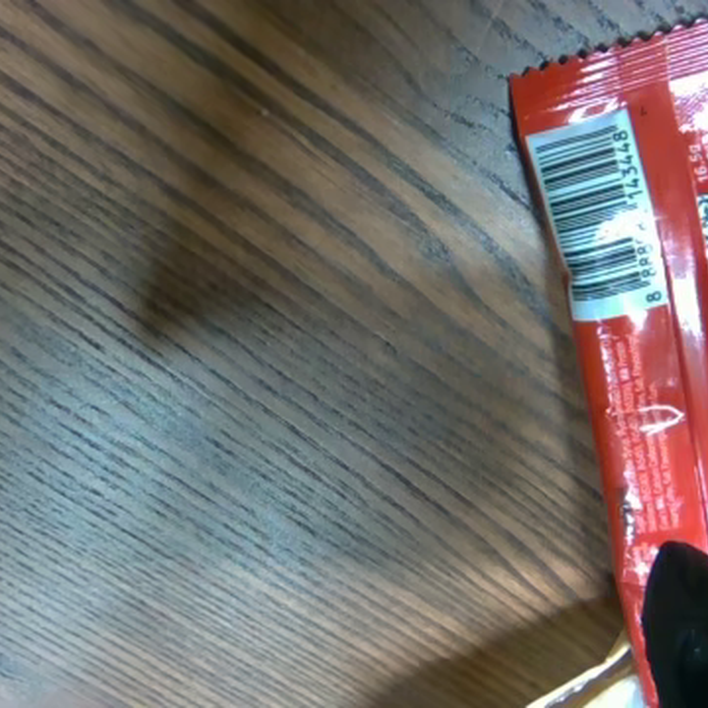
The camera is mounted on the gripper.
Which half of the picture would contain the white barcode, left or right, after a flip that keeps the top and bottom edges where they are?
Left
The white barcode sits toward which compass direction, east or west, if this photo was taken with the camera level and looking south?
West
